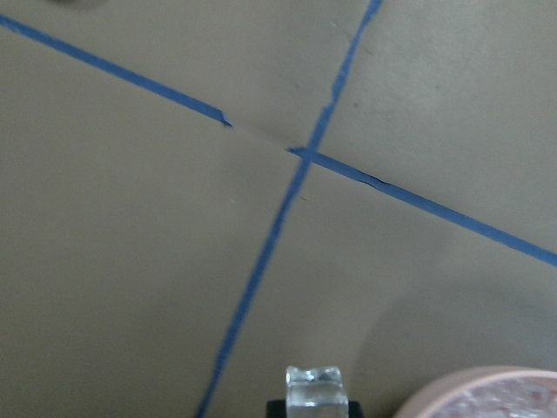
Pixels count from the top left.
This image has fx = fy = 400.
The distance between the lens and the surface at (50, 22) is 37.4 cm.
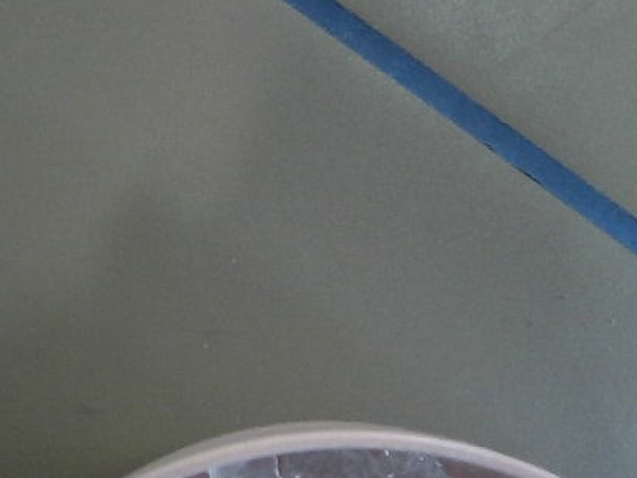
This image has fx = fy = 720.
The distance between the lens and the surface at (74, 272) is 23.4 cm.
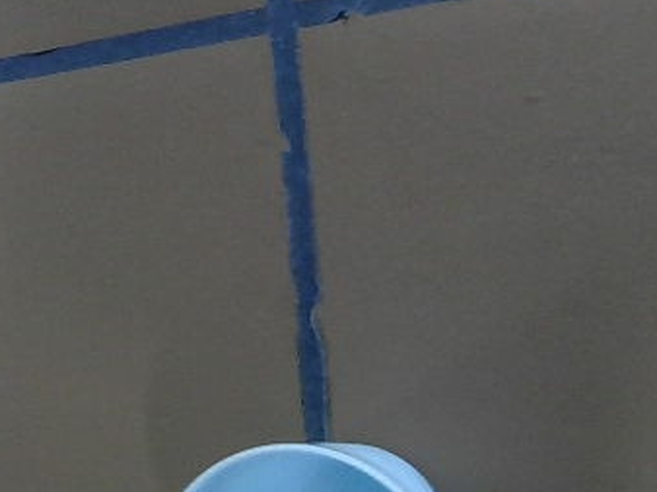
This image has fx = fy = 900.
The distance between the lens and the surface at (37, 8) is 33.3 cm.
